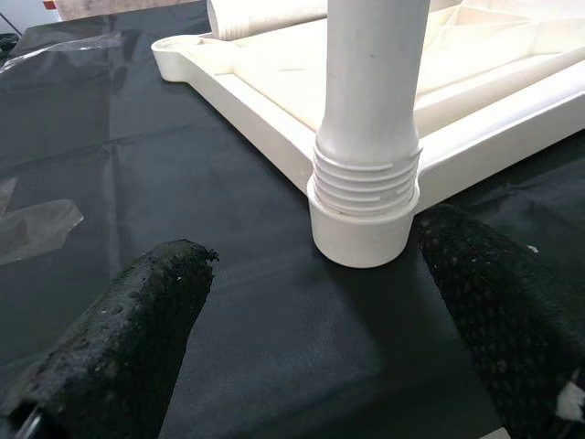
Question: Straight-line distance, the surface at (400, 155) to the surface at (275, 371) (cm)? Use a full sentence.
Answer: Between the surface at (400, 155) and the surface at (275, 371), the distance is 10.6 cm.

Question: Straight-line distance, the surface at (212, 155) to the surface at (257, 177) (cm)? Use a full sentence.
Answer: Between the surface at (212, 155) and the surface at (257, 177), the distance is 5.2 cm.

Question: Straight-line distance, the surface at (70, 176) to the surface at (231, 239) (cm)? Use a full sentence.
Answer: Between the surface at (70, 176) and the surface at (231, 239), the distance is 16.2 cm.

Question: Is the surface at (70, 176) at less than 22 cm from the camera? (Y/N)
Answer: N

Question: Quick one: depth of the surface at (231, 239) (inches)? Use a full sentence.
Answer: The camera sees the surface at (231, 239) at a depth of 8.8 in.

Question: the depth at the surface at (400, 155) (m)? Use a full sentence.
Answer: Along the camera's viewing axis, the surface at (400, 155) is 0.150 m out.

